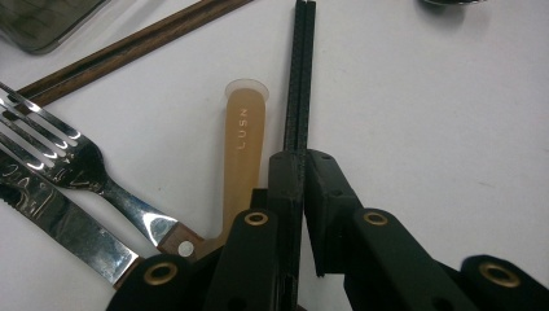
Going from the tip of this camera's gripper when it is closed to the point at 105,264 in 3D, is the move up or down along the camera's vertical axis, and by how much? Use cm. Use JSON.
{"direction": "down", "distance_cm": 3.5}

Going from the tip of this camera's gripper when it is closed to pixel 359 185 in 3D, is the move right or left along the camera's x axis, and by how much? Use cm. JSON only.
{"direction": "right", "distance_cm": 3.0}

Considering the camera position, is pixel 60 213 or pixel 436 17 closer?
pixel 60 213

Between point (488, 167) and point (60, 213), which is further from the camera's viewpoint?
point (488, 167)

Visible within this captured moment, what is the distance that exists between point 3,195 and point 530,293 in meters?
0.174

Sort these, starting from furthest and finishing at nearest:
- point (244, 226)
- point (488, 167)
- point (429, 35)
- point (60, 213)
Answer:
point (429, 35) > point (488, 167) > point (60, 213) > point (244, 226)

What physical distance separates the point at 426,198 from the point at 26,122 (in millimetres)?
188

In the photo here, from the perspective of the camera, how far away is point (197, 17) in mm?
167

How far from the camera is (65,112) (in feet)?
0.464

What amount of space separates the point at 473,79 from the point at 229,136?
14.2 centimetres

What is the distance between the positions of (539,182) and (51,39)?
0.860 feet

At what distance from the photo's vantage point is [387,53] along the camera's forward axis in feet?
0.538

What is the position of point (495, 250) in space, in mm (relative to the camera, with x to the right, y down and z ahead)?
(95, 41, 120)

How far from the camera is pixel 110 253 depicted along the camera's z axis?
109 millimetres

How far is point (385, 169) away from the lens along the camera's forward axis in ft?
0.440

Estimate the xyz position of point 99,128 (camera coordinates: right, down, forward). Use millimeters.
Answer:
(-87, -13, 138)

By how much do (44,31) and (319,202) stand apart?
0.172m

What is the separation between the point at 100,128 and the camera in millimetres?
138

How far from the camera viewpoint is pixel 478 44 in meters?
0.169

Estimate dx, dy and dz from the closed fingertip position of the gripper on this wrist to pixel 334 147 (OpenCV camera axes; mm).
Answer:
(20, -12, 24)

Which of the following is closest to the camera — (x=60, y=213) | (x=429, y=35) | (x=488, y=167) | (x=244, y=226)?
(x=244, y=226)

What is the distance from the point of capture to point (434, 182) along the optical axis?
13.2 cm

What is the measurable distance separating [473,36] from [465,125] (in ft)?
0.219

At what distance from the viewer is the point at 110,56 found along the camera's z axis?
0.508ft

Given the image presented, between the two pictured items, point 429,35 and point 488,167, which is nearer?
point 488,167

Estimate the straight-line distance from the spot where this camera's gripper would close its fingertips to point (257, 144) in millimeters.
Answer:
22

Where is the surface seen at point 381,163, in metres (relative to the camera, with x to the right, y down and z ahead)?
(0.051, 0.004, 0.135)
